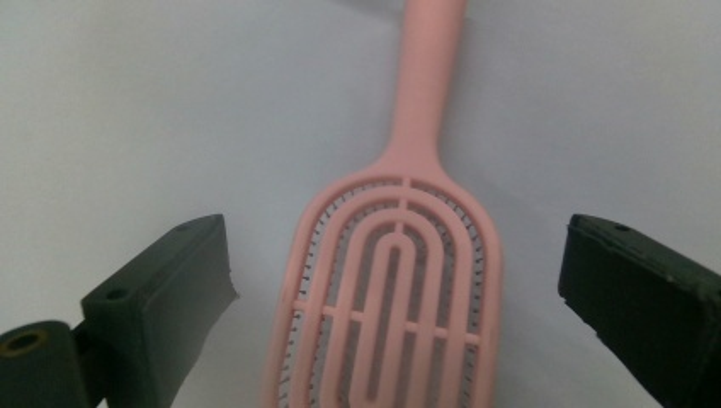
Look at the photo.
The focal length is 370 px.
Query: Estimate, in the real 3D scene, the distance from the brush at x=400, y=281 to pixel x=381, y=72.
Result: 4.4 inches
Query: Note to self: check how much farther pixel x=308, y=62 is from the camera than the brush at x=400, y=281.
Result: 2.7 inches
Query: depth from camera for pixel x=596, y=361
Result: 5.4 inches
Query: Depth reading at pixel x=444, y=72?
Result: 6.2 inches
